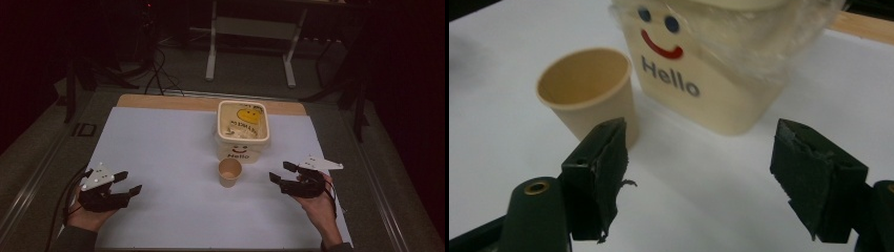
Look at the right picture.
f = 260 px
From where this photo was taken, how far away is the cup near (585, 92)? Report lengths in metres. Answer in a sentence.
Seen from the camera, the cup near (585, 92) lies at a depth of 0.242m.
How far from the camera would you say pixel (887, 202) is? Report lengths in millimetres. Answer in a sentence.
Pixel (887, 202) sits 60mm from the camera.
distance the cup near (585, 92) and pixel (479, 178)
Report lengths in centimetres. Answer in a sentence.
Measured in 3D, the distance from the cup near (585, 92) to pixel (479, 178) is 13.3cm.
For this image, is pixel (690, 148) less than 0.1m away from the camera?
no
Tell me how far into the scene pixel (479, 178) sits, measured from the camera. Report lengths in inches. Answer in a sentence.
The estimated depth of pixel (479, 178) from the camera is 9.8in.
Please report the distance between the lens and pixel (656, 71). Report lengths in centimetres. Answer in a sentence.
From the lens, pixel (656, 71) is about 24.5cm away.
